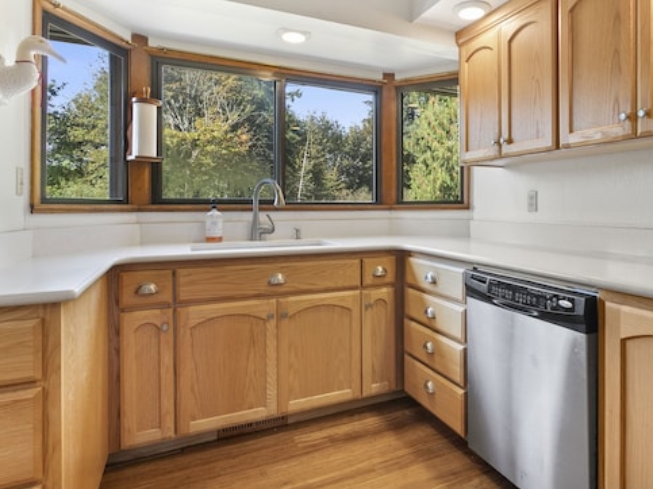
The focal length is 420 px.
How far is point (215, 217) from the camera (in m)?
2.363
